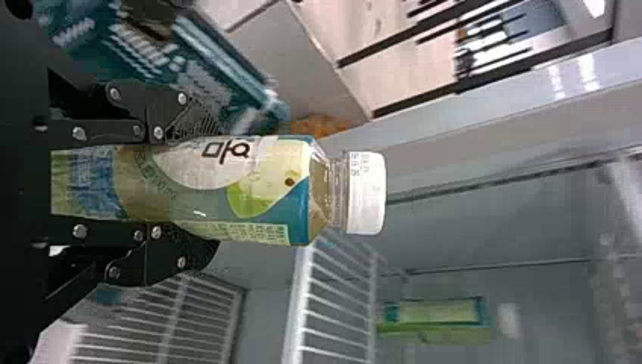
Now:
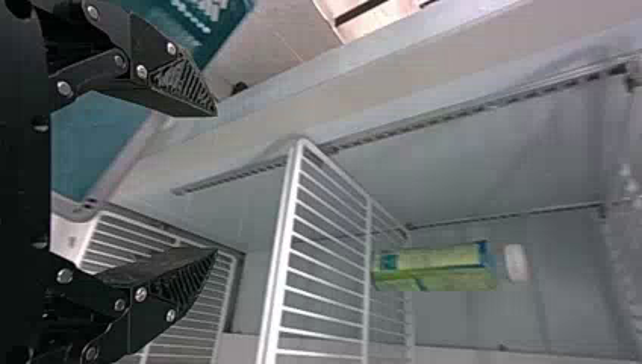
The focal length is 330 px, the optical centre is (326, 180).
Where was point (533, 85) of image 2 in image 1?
[521, 172]
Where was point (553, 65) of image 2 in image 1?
[537, 158]
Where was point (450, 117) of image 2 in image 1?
[448, 191]
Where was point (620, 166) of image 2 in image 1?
[599, 236]
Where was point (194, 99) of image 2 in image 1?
moved
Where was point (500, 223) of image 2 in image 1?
[495, 273]
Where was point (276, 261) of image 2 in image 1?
[292, 324]
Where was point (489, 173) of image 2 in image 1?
[484, 233]
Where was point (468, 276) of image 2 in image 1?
[466, 332]
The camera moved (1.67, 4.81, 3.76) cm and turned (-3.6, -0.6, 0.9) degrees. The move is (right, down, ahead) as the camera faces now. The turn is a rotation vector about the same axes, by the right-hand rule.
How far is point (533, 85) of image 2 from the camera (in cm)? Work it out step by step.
In image 1: (521, 172)
Lens distortion: small
Without the rotation = (521, 172) rotated by (3.6, 0.6, -0.9) degrees = (526, 148)
Shift in y = 148 - 85 = 63 px
Pixels from centre = 148 - 180 = -32 px
Depth = (focal length × move down - pixels from centre × move ahead) / shift = (330 × 4.81 - (-32) × 3.76) / 63 = (1587.3 - (-120.32)) / 63 = 1707.62 / 63 = 27.1 cm
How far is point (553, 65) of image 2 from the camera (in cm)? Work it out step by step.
In image 1: (537, 158)
Lens distortion: small
Without the rotation = (537, 158) rotated by (3.6, 0.6, -0.9) degrees = (543, 133)
Shift in y = 133 - 65 = 68 px
Pixels from centre = 133 - 180 = -47 px
Depth = (focal length × move down - pixels from centre × move ahead) / shift = (330 × 4.81 - (-47) × 3.76) / 68 = (1587.3 - (-176.72)) / 68 = 1764.02 / 68 = 25.9 cm
